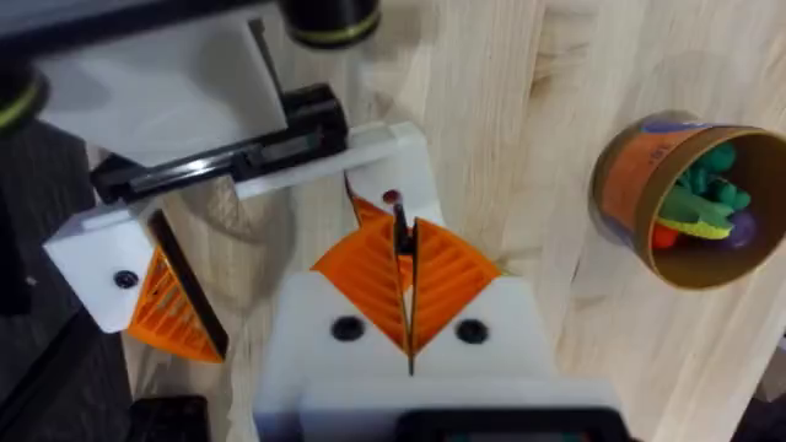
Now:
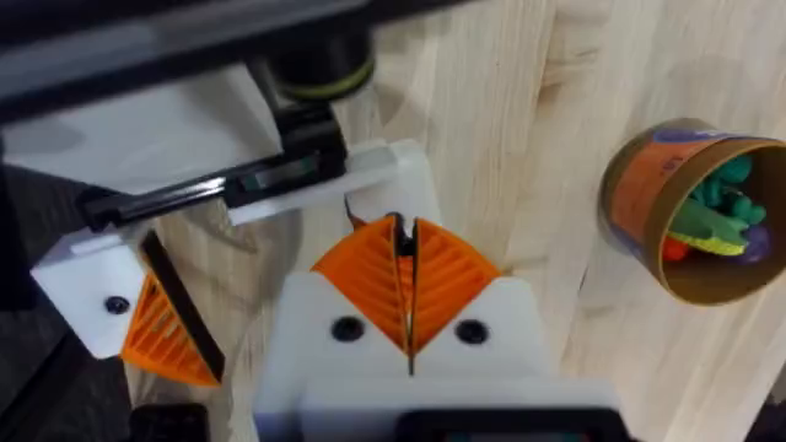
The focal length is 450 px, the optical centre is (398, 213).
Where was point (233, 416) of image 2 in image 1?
[233, 407]
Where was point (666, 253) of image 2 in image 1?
[655, 239]
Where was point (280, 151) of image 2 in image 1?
[284, 127]
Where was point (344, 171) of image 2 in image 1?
[345, 147]
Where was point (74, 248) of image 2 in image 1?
[85, 224]
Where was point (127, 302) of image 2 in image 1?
[135, 277]
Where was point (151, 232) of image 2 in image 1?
[159, 211]
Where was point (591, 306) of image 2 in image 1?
[584, 296]
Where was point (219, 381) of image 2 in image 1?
[223, 358]
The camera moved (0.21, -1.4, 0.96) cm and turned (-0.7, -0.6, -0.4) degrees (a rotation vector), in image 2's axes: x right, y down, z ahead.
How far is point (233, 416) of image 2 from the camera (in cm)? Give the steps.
In image 1: (233, 407)
Lens distortion: small
Corrected for the turn = (233, 407) rotated by (0.7, 0.6, 0.4) degrees = (238, 399)
Parallax in y = 399 − 416 = -17 px
Pixels from centre = 399 − 213 = 186 px
Depth = (focal length × move down − pixels from centre × move ahead) ÷ parallax = (450 × (-1.4) − 186 × 0.96) ÷ (-17) = (-630 − 178.56) ÷ (-17) = -808.56 ÷ (-17) = 47.6 cm
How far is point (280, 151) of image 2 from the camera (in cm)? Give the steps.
In image 1: (284, 127)
Lens distortion: small
Corrected for the turn = (284, 127) rotated by (0.7, 0.6, 0.4) degrees = (289, 121)
Parallax in y = 121 − 151 = -30 px
Pixels from centre = 121 − 213 = -92 px
Depth = (focal length × move down − pixels from centre × move ahead) ÷ parallax = (450 × (-1.4) − (-92) × 0.96) ÷ (-30) = (-630 − (-88.32)) ÷ (-30) = -541.68 ÷ (-30) = 18.1 cm
